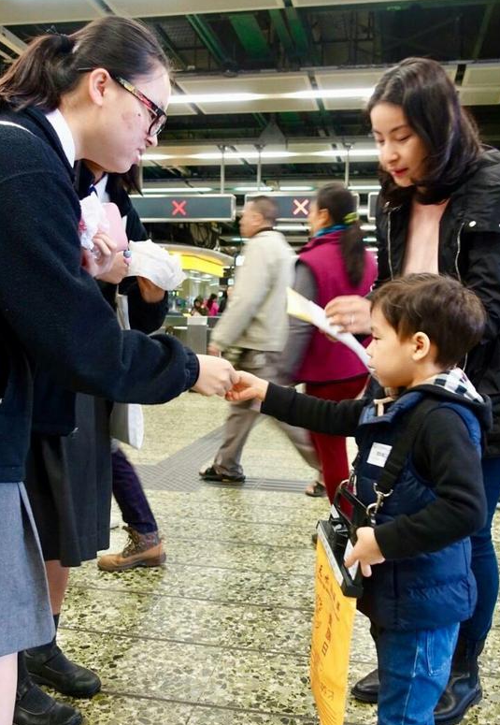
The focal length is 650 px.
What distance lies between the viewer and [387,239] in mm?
1645

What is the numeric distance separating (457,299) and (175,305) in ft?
70.8

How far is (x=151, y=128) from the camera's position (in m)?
1.28

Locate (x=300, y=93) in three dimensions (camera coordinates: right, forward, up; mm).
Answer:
(643, 8163, 3427)

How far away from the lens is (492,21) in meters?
8.01

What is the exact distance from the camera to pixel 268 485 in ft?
12.6

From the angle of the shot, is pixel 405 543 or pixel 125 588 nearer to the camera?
pixel 405 543

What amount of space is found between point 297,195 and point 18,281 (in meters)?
9.46

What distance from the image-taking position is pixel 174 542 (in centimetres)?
289

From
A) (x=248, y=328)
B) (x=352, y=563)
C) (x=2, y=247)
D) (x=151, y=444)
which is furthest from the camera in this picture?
(x=151, y=444)

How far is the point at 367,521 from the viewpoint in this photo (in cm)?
116

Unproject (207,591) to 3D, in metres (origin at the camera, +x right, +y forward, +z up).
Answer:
(-0.15, 2.38, -0.84)

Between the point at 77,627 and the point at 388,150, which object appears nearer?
the point at 388,150

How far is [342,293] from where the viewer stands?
2840 mm

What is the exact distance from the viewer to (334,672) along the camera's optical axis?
1.14 metres

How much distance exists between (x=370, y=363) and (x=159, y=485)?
108 inches

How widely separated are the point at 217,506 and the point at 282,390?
203cm

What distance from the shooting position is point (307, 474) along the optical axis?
4150 mm

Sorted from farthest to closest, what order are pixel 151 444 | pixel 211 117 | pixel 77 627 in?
pixel 211 117 → pixel 151 444 → pixel 77 627

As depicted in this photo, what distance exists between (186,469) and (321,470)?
4.15 ft

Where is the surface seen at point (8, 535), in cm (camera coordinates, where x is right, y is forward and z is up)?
(-39, 105, -28)

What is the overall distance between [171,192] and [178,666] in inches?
537

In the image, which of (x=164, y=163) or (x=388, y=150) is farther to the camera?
(x=164, y=163)
